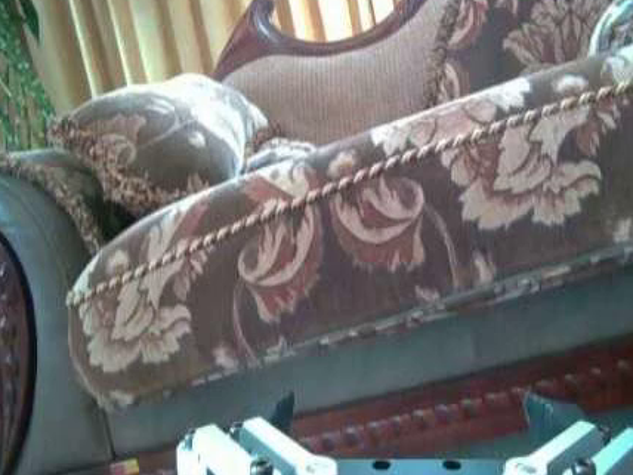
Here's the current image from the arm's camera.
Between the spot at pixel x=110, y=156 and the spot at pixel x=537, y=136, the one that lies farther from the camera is the spot at pixel x=110, y=156.
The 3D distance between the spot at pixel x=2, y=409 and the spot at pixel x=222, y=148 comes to 542 mm.
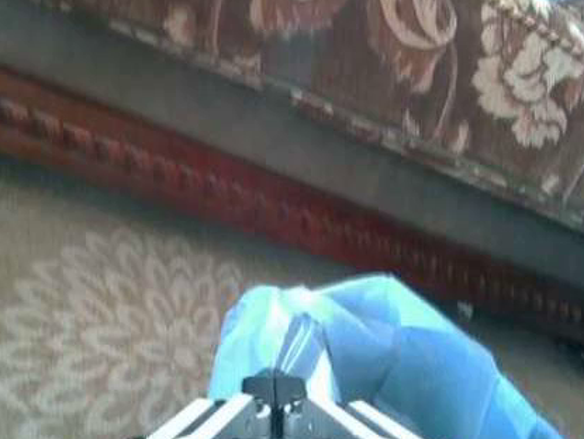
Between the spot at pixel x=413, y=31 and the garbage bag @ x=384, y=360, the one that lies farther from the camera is the spot at pixel x=413, y=31.
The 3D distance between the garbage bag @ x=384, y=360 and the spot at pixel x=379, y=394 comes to 19 mm.
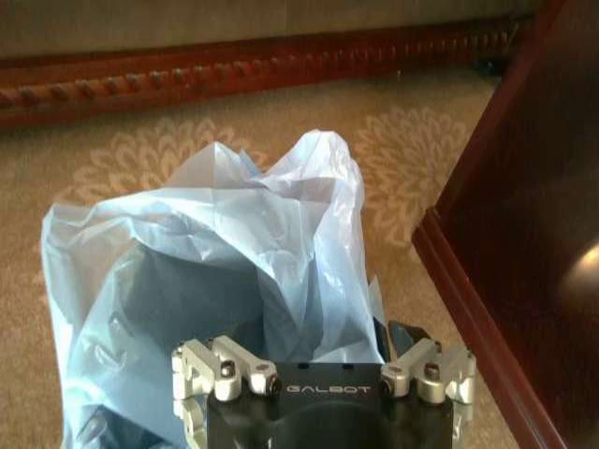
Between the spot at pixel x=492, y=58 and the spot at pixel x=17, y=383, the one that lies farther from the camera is the spot at pixel x=492, y=58.
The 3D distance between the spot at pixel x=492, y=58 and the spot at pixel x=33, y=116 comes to 1143 mm.
